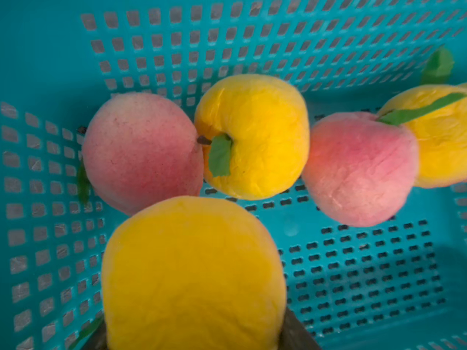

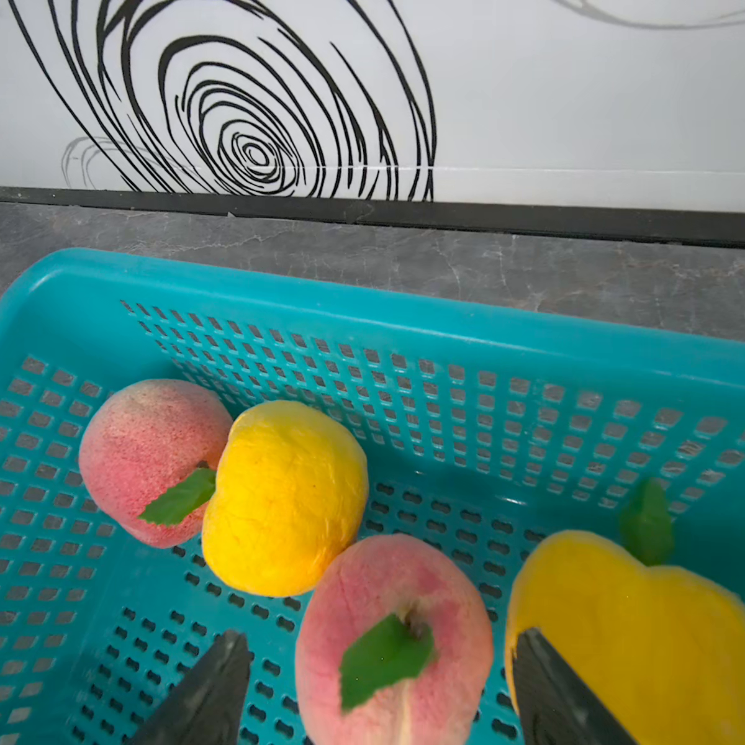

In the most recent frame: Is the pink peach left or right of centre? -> left
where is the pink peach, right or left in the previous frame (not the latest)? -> left
